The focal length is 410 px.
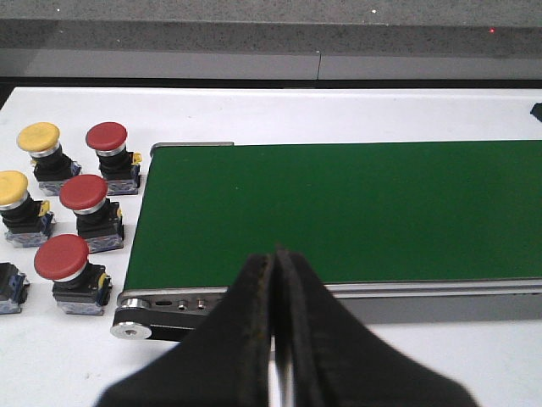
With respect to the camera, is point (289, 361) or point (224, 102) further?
point (224, 102)

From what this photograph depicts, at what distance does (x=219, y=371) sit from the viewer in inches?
2.40

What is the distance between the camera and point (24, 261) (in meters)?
0.39

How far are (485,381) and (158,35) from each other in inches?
19.32

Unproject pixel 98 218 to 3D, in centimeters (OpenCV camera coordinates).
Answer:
(-15.2, 3.0, 36.7)

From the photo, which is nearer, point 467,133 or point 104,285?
point 104,285

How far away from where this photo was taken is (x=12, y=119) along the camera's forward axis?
52.2cm

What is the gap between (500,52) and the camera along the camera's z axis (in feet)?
1.77

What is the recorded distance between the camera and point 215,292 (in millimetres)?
299

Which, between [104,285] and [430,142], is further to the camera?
[430,142]

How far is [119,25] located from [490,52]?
46.6cm

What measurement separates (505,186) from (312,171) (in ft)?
0.56

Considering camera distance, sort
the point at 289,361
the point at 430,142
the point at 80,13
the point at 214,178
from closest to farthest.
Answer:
the point at 289,361
the point at 214,178
the point at 430,142
the point at 80,13

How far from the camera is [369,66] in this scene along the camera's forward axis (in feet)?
1.83

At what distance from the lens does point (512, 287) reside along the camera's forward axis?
12.20 inches

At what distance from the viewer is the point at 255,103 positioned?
553 millimetres

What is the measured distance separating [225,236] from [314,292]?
24.5 cm

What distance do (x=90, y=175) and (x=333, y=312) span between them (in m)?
0.33

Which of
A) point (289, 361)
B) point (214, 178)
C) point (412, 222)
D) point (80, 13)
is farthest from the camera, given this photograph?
point (80, 13)

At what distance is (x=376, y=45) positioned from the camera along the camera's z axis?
0.53m

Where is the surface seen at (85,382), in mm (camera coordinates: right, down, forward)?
(-143, 152, 321)

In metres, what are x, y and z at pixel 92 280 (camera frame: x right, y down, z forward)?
(-0.144, 0.077, 0.336)

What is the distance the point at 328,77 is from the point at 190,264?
36.1 cm
